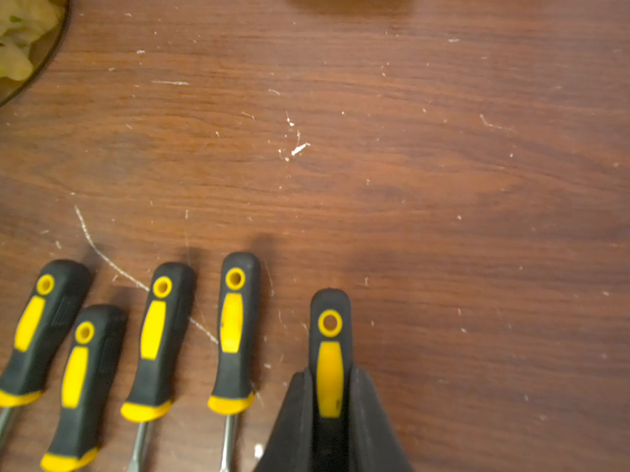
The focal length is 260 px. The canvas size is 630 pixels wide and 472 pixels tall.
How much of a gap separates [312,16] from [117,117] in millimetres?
143

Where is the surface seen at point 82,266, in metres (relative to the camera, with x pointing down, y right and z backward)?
(0.014, -0.119, -0.136)

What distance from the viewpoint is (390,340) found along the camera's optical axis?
0.12m

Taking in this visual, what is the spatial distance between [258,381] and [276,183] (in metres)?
0.09

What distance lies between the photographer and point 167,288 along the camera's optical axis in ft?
0.41

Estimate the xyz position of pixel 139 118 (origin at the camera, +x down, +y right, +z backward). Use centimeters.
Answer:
(-7.0, -11.2, -16.9)

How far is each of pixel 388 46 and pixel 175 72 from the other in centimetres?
14.0

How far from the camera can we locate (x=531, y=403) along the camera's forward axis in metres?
0.11

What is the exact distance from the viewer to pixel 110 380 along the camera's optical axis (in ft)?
0.41

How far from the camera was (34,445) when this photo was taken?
0.403ft

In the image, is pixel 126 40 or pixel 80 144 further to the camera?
pixel 126 40

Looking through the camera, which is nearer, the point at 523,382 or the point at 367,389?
the point at 367,389

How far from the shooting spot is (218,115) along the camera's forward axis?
16.4 centimetres

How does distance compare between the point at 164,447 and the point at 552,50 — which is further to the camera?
the point at 552,50

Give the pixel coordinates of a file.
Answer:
(329, 322)

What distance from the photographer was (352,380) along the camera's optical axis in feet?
0.25

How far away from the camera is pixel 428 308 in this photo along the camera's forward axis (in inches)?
4.83
